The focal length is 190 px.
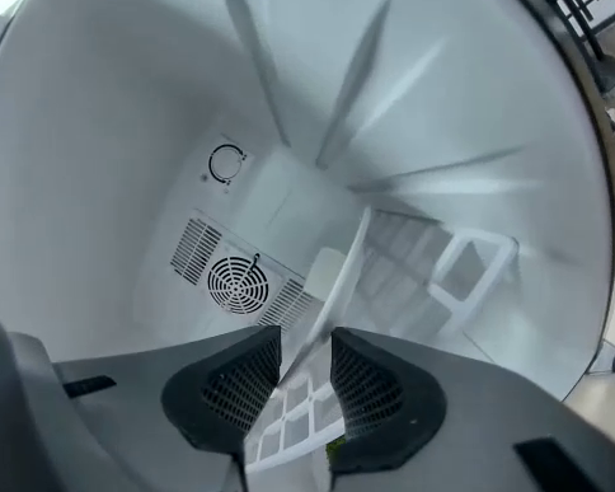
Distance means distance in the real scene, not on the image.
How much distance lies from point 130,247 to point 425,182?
0.947 ft

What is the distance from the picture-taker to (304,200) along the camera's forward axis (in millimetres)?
212

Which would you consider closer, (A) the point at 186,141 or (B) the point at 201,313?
(A) the point at 186,141

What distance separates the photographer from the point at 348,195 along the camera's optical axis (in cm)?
21.0

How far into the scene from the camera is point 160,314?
24.9cm

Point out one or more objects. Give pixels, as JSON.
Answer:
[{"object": "white empty plate", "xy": [342, 273]}]

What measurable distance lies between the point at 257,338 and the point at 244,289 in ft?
0.503

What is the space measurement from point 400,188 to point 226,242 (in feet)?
0.646

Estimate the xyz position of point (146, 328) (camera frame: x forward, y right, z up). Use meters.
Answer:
(0.245, -0.259, -0.138)

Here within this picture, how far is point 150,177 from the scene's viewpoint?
15.7 cm

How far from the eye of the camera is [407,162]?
0.070m

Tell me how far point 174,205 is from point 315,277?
0.198 metres

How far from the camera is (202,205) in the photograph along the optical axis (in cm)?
21.0

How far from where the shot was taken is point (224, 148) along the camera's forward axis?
0.193 meters

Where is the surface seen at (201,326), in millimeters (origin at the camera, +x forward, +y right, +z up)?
(256, -158, -122)

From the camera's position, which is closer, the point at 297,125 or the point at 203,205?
the point at 297,125

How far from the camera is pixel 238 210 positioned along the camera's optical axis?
8.42 inches

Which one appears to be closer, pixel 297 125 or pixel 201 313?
pixel 297 125
